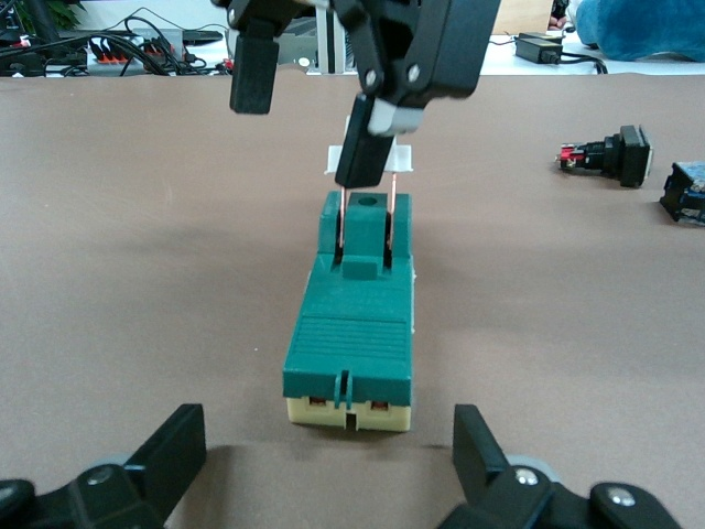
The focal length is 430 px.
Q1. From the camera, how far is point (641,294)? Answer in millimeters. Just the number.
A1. 220

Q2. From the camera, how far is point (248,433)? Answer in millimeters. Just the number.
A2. 156

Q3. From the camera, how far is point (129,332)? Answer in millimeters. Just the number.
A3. 201

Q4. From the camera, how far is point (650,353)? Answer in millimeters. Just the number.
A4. 186

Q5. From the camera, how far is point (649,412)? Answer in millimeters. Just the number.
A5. 161

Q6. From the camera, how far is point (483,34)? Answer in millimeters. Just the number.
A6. 155

